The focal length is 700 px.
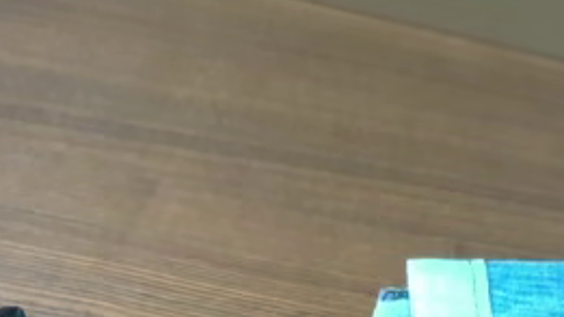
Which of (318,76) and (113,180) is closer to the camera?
(113,180)

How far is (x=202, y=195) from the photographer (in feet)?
1.260

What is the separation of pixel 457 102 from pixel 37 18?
0.989 feet

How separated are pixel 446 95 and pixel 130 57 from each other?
0.741 feet

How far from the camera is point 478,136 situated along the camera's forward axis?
476 mm

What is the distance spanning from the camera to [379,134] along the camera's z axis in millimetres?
457

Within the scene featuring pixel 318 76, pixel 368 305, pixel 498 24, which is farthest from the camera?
pixel 498 24

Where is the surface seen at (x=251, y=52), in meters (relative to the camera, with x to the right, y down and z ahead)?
(-0.021, -0.078, 0.516)

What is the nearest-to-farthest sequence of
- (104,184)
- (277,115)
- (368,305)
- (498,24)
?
(368,305)
(104,184)
(277,115)
(498,24)

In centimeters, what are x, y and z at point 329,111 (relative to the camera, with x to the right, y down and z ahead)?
(3.3, -3.2, 47.1)

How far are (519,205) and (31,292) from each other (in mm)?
271

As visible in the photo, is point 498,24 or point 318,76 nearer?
point 318,76

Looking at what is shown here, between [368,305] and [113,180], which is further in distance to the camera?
[113,180]

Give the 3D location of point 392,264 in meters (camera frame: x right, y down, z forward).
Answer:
(0.058, 0.054, 0.364)

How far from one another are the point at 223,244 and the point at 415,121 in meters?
0.184

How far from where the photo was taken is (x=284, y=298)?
0.335 m

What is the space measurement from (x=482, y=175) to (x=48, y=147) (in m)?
0.255

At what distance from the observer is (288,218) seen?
0.380 m

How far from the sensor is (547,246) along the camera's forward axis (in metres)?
0.392

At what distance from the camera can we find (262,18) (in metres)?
0.565

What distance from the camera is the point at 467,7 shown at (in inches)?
22.73

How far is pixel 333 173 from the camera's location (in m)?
0.418

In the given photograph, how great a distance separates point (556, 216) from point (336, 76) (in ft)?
0.610
